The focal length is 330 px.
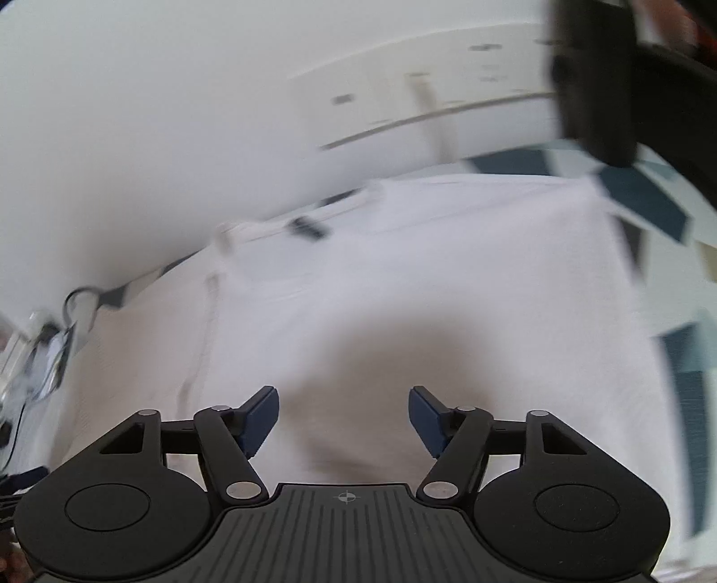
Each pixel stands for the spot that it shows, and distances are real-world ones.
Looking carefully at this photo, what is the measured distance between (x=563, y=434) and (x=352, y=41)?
37.2 centimetres

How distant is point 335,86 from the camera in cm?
30.3

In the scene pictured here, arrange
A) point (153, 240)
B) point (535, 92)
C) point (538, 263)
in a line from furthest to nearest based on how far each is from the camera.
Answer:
point (153, 240), point (535, 92), point (538, 263)

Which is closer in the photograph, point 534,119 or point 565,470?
point 565,470

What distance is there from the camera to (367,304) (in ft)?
0.766

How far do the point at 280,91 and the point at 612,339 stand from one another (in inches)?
14.82

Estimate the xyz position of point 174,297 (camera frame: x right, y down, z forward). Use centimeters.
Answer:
(-19.4, -1.6, 32.8)

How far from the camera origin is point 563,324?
0.549 feet

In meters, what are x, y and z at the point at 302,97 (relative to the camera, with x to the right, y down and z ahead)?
(-0.055, -0.236, 0.311)

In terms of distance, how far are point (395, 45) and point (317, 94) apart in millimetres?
103

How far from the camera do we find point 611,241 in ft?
0.598

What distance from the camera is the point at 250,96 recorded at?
0.306 meters

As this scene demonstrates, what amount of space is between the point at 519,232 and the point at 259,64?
1.025 feet

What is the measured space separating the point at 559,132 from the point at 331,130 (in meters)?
0.286

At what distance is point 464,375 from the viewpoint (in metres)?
0.176

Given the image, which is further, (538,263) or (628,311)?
(538,263)

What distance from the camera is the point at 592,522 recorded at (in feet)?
0.132

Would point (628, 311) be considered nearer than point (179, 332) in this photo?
Yes

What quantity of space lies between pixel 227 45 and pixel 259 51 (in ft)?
0.124

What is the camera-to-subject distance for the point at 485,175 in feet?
0.921

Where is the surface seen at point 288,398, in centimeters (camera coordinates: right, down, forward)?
(-4.0, 5.4, 20.4)

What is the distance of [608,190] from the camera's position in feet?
0.792

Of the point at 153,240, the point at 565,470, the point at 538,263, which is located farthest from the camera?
the point at 153,240
